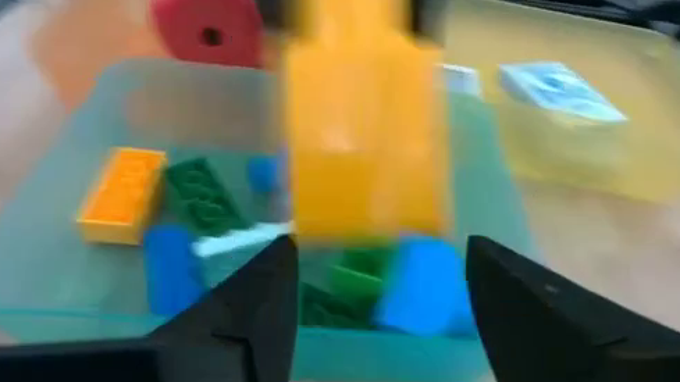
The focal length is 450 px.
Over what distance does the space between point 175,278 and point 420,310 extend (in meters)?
0.122

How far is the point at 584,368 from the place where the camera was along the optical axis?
0.063m

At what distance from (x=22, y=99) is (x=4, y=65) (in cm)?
5.8

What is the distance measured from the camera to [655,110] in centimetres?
40.2

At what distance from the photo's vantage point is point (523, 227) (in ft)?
0.762

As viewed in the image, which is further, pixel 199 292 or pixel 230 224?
pixel 230 224

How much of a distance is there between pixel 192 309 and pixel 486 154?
25.2 cm

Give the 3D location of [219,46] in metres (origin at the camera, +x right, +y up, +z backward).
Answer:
(-0.095, 0.114, -0.353)

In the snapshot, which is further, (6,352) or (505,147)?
(505,147)

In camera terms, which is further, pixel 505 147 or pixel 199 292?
pixel 505 147

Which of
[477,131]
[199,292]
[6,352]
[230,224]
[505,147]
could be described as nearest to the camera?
[6,352]

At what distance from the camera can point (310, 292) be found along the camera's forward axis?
0.232 m

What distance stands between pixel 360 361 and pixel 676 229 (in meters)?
0.276

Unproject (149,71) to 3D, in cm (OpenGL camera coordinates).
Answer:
(-12.4, 7.8, -29.2)

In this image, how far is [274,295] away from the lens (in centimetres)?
7.6

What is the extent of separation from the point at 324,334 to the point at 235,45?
0.838ft

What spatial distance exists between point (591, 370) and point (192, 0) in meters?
0.343

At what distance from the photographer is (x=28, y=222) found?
0.218 meters

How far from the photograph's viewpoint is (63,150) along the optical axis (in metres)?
0.242

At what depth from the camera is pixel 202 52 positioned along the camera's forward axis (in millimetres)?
354

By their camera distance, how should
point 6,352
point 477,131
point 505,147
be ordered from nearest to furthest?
point 6,352 → point 477,131 → point 505,147

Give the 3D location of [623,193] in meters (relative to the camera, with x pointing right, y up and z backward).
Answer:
(0.223, -0.002, -0.349)

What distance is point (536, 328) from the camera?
0.075 metres
